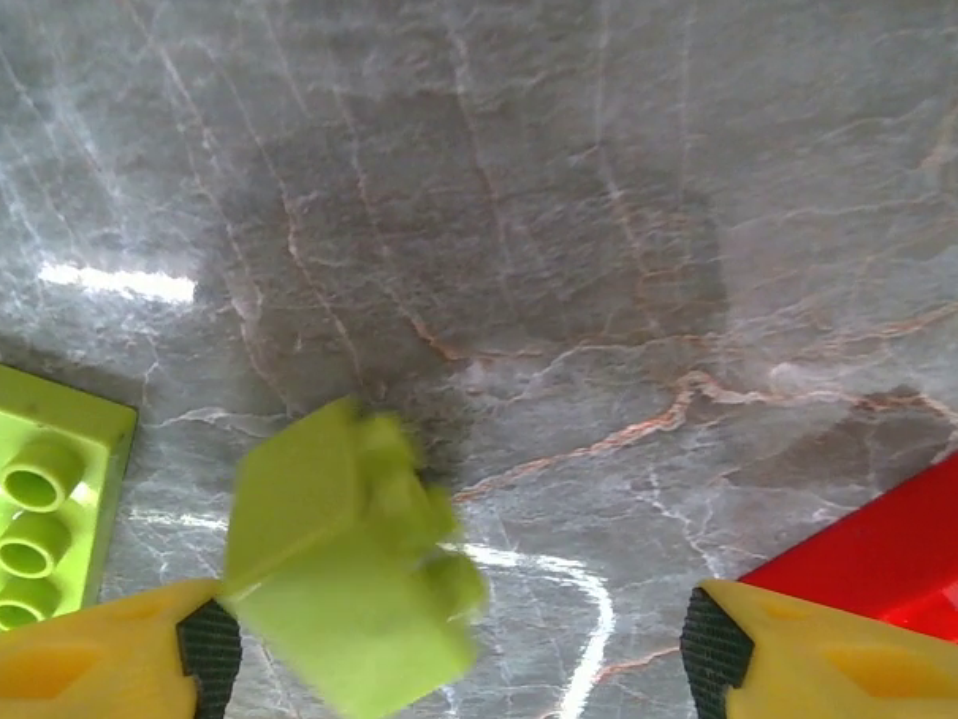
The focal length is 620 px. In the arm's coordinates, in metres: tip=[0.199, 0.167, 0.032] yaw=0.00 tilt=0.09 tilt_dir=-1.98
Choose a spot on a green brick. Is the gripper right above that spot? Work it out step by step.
Green brick: at (341, 574)
Spot straight below the gripper: (460, 607)
Gap right in the image ≈ -0.015 m
Gap up in the image ≈ 0.017 m
Image right, in the arm's axes = (cos(yaw), sin(yaw)) = (cos(0.00), sin(0.00)) = (1.000, 0.000)
Image up, in the arm's axes = (-sin(yaw), cos(yaw)) = (0.000, 1.000)
Move = gap right × image right + gap up × image up = -0.015 × (1.000, 0.000) + 0.017 × (0.000, 1.000) = (-0.015, 0.017) m
Goal = tip + move = (0.199, 0.167) + (-0.015, 0.017) = (0.184, 0.184) m
Length of the move = √((-0.015)² + 0.017²) = 0.023 m
Lined up (within 0.02 m)? 0.023 ≥ 0.02, so no
